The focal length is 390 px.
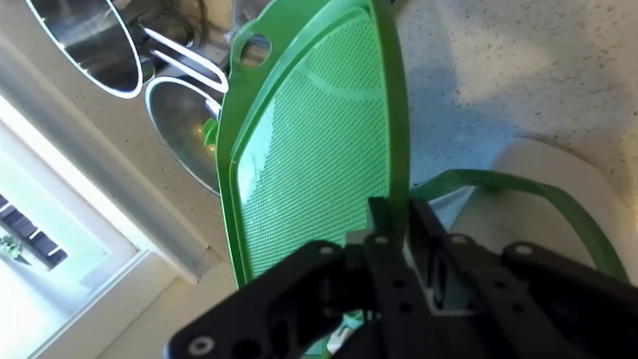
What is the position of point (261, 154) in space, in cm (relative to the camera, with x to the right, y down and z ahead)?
(-4.3, -1.9, 29.4)

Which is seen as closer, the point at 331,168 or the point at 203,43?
the point at 331,168

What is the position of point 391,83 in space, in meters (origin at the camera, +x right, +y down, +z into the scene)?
(0.030, -0.039, 0.158)

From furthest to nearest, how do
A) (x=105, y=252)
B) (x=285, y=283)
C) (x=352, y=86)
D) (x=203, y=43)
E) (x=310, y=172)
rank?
1. (x=105, y=252)
2. (x=203, y=43)
3. (x=310, y=172)
4. (x=352, y=86)
5. (x=285, y=283)

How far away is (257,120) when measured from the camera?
29.7 cm

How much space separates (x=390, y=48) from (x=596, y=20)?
0.163 meters

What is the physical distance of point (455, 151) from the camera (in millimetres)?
355

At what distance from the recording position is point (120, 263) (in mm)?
588

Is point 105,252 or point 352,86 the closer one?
point 352,86

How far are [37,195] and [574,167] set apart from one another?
671 millimetres

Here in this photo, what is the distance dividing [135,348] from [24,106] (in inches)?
13.87

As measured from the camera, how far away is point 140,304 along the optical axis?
551 millimetres

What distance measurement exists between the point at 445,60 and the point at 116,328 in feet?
1.721

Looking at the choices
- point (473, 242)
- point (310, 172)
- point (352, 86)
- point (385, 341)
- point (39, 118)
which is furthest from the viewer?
point (39, 118)

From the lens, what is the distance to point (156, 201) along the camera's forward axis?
58.9 centimetres

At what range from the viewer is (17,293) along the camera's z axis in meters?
0.513

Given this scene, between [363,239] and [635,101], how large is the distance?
0.233m

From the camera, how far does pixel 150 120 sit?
0.550 m

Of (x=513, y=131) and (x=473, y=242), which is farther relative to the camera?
(x=513, y=131)

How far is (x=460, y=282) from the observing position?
106 millimetres

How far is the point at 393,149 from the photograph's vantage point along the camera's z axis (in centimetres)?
15.8

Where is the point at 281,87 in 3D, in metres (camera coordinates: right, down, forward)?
(-0.026, -0.064, 0.271)

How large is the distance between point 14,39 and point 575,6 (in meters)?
0.619
